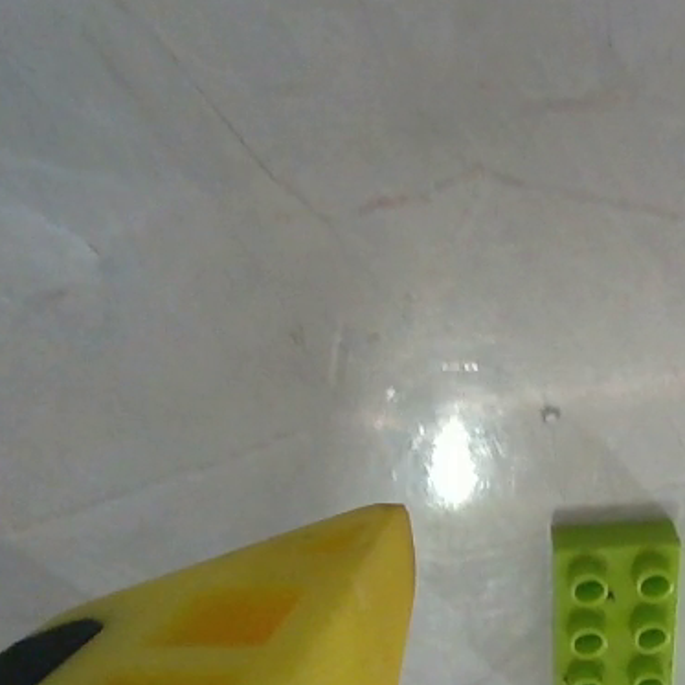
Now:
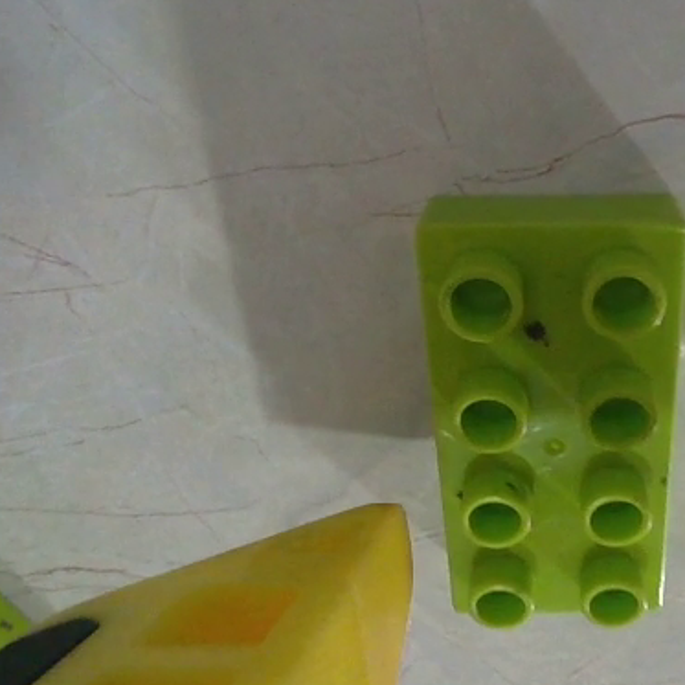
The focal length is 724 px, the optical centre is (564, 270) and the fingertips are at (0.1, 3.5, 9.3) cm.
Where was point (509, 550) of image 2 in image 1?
out of view
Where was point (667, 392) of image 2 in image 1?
[673, 621]
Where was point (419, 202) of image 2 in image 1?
[551, 533]
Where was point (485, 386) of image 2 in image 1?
[584, 623]
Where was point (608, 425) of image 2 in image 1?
[646, 640]
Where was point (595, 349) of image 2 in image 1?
[638, 602]
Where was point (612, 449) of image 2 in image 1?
[647, 652]
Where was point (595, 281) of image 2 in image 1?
[642, 576]
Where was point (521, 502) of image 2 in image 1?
[602, 683]
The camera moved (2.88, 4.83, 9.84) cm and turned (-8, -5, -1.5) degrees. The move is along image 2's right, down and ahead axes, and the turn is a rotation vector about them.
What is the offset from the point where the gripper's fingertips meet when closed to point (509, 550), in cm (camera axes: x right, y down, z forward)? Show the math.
In image 1: out of view, so can't triangulate
Depth by eye ≈ 10.1 cm
Right of the camera = (x - centre x) × depth / focal length = (509 - 564) × 10.1 / 724 = -0.8 cm
Down from the camera = (y - centre y) × depth / focal length = (550 - 270) × 10.1 / 724 = 3.9 cm
From the fingertips = (right, down, depth) - fingertips = (-0.8, 3.9, 10.1) - (0.1, 3.5, 9.3) = (-0.9, 0.4, 0.8) cm
Is that point where the fingertips would close? maybe
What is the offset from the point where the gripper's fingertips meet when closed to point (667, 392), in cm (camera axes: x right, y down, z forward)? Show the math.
In image 1: (673, 621)
Lens distortion: small
Without the rotation = (673, 621) rotated by (8, 5, 1.5) degrees = (723, 511)
Parallax in y = 511 - 392 = 119 px
Pixels from centre = 511 - 270 = 241 px
Depth = (focal length × move down - pixels from centre × move ahead) / parallax = (724 × 4.83 - 241 × 9.84) / 119 = (3496.92 - 2371.44) / 119 = 1125.48 / 119 = 9.5 cm
Right of the camera = (x - centre x) × depth / focal length = (667 - 564) × 9.5 / 724 = 1.4 cm
Down from the camera = (y - centre y) × depth / focal length = (392 - 270) × 9.5 / 724 = 1.6 cm
From the fingertips = (right, down, depth) - fingertips = (1.4, 1.6, 9.5) - (0.1, 3.5, 9.3) = (1.3, -1.9, 0.2) cm
Is that point where the fingertips would close? maybe
